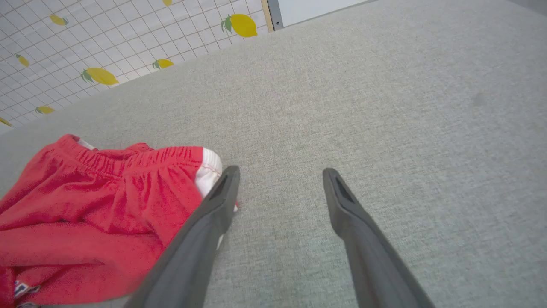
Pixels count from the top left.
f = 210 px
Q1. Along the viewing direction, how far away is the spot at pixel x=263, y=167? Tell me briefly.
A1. Roughly 0.172 m from the viewpoint.

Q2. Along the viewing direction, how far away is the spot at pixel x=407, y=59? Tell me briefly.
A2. Roughly 0.209 m from the viewpoint.

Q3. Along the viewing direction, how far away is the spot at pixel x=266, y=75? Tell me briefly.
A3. Roughly 0.244 m from the viewpoint.

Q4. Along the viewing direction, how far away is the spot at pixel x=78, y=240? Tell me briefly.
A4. Roughly 0.148 m from the viewpoint.

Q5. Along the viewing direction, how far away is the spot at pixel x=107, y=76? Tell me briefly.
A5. Roughly 0.764 m from the viewpoint.

